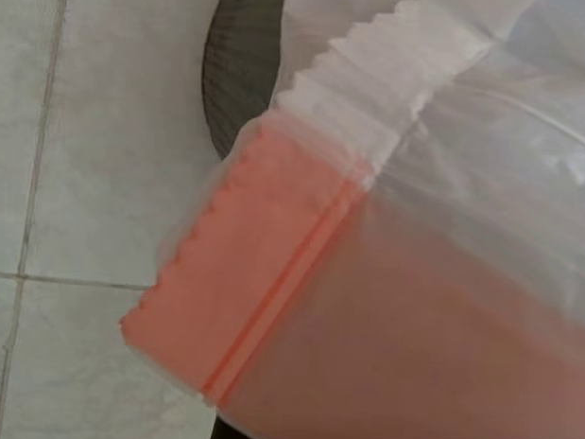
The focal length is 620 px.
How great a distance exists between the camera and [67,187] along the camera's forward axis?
33.7cm

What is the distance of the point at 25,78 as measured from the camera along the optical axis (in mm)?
313

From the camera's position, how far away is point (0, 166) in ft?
1.06

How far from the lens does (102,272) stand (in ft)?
1.17

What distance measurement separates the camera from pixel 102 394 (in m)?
0.38

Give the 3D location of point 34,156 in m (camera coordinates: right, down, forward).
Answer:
(-0.136, -0.034, 0.327)

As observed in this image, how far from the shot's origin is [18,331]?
1.157ft

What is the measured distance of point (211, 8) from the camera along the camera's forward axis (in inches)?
12.98

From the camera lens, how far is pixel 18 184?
0.33 meters

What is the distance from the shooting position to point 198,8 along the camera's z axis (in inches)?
12.91
